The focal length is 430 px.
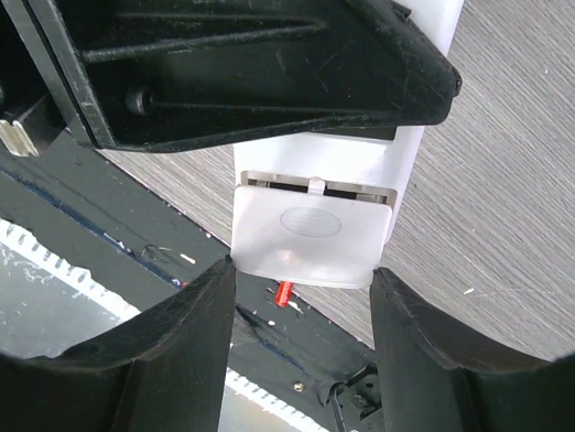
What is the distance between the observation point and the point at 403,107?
101 millimetres

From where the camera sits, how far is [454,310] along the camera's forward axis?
0.334 meters

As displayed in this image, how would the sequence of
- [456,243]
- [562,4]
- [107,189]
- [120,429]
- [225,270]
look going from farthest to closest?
1. [107,189]
2. [456,243]
3. [562,4]
4. [225,270]
5. [120,429]

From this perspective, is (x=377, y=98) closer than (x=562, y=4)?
Yes

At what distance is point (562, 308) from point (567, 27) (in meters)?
0.205

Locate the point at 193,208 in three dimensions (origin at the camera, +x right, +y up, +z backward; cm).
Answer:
(-6.9, 0.5, -32.4)

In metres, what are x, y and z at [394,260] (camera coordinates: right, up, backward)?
(0.081, -0.033, -0.320)

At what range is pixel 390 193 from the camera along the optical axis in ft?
0.426

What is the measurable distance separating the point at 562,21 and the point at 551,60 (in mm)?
21

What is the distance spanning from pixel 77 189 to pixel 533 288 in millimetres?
351

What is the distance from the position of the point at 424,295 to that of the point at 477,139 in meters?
0.128

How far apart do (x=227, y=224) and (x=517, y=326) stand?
0.242 metres

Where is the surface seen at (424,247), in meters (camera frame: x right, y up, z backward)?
(0.101, -0.023, -0.311)

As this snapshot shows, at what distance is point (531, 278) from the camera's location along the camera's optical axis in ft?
1.017

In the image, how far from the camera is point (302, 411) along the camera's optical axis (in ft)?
1.355

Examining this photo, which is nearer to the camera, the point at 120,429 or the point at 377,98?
the point at 120,429

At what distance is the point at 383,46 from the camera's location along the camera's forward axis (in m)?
0.094

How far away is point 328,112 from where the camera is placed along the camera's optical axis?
0.328ft

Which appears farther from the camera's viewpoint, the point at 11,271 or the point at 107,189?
the point at 11,271

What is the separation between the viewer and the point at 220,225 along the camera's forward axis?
0.328 m

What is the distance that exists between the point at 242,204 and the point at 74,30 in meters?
0.068

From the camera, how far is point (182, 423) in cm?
8.2

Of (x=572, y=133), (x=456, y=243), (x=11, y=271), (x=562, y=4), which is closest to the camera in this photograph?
(x=562, y=4)
